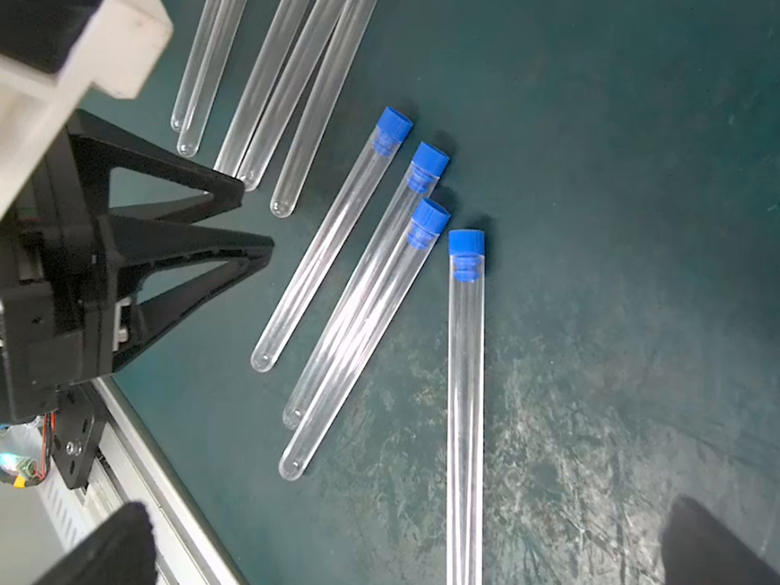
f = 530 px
I need to line up with the metal rail located at (191, 557). How far sideways, in mm? Just the number. Count right as positive.
-133
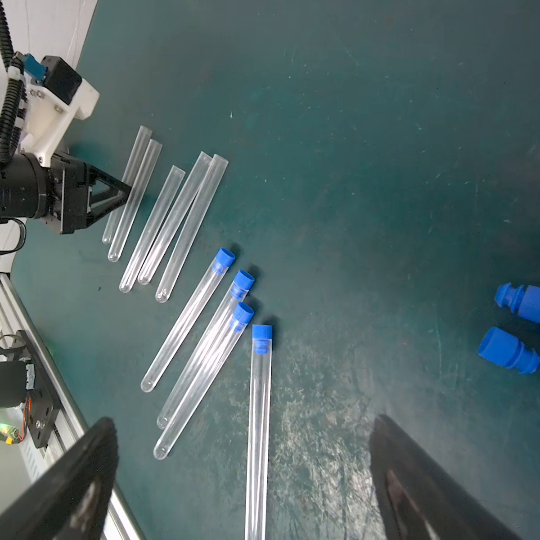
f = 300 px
I need to line up with the blue cap located at (224, 258). How far sideways, in mm? Just the number. Positive means right.
-13
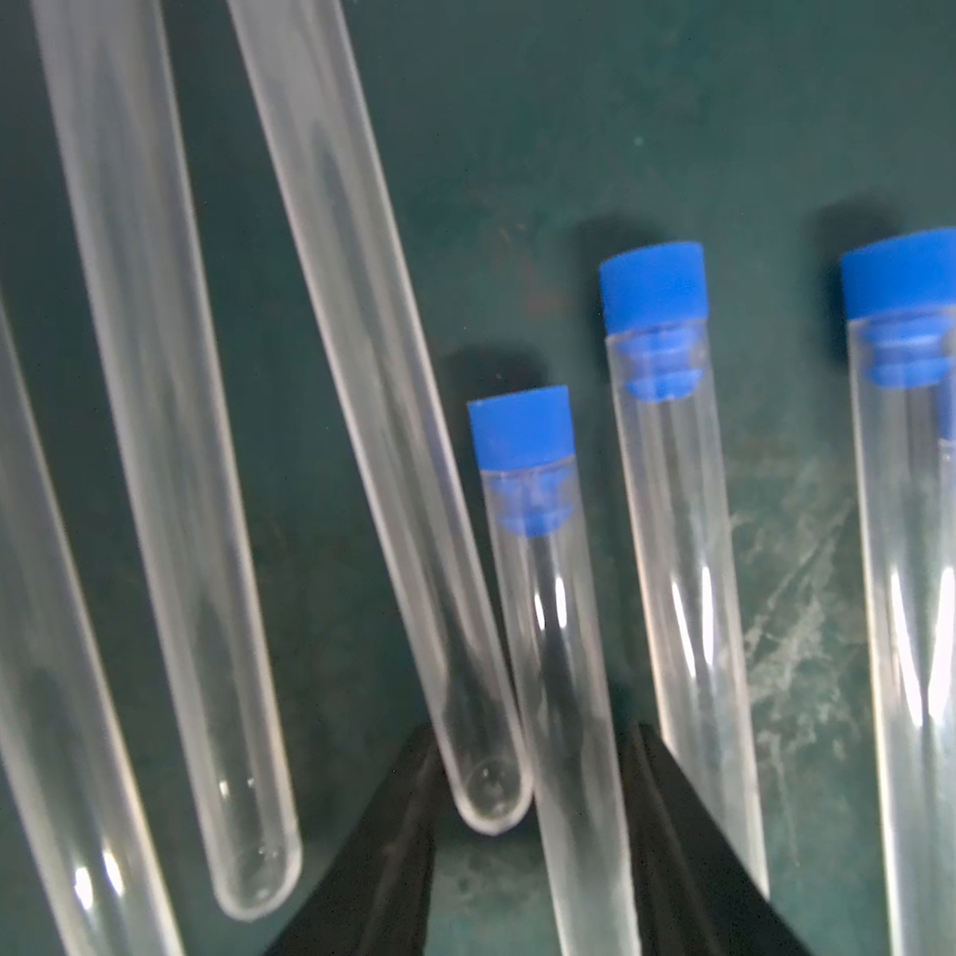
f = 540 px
I need to line up with the bare tube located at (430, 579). How far sideways, in mm? Just the number. Positive means right.
-17
